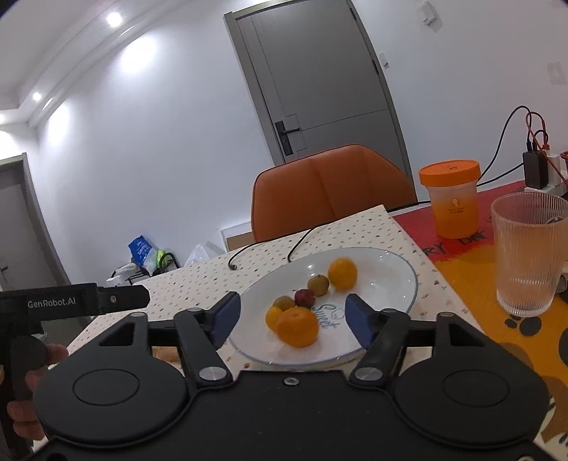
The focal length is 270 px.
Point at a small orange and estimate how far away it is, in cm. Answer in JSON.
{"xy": [296, 327], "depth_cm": 23.5}
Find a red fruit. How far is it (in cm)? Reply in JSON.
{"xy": [304, 298], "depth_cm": 30.4}
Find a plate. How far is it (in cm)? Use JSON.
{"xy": [387, 282], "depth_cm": 28.1}
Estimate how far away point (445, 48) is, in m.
0.696
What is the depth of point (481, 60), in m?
0.544
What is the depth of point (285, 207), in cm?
70.4
